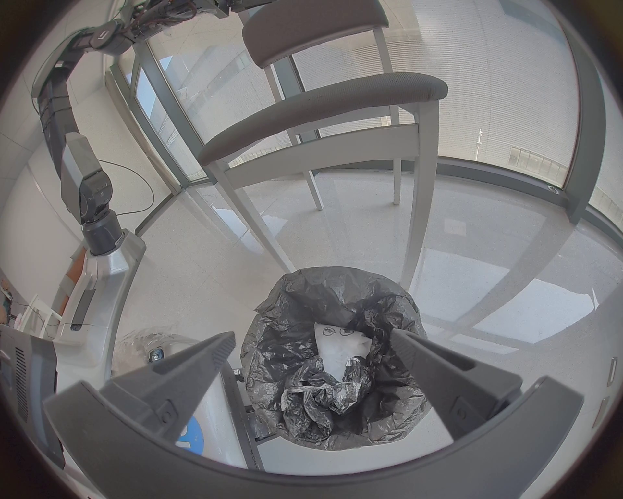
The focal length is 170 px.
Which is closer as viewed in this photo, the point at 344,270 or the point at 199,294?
the point at 344,270

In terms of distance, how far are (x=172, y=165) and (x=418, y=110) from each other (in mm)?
3250

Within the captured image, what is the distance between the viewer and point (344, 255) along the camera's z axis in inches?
22.06

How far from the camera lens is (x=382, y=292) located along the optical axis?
7.52 inches

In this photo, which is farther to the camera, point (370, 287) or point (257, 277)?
point (257, 277)

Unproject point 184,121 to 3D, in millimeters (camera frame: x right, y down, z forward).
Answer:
(-1498, -1505, 1374)

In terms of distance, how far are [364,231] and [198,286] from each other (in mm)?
776

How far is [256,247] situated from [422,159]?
0.693 metres

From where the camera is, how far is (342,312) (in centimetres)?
21.6

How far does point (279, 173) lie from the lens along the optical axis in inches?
9.59

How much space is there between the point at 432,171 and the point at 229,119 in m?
1.678

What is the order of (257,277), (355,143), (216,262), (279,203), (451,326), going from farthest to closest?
1. (279,203)
2. (216,262)
3. (257,277)
4. (451,326)
5. (355,143)

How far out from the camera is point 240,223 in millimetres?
934

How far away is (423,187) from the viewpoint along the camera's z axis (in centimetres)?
19.9

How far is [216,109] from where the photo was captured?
1124 millimetres

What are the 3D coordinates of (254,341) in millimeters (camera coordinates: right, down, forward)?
(-77, 125, 207)

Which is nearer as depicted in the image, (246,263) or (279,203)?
(246,263)

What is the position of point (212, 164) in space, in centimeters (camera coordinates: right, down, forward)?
(-17.5, -15.0, 25.1)

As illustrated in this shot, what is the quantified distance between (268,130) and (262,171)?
0.084 m

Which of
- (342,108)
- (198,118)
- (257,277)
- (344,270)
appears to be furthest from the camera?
(198,118)

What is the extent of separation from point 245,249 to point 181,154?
2.424m

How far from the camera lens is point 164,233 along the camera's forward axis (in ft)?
4.558

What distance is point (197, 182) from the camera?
212.9 cm
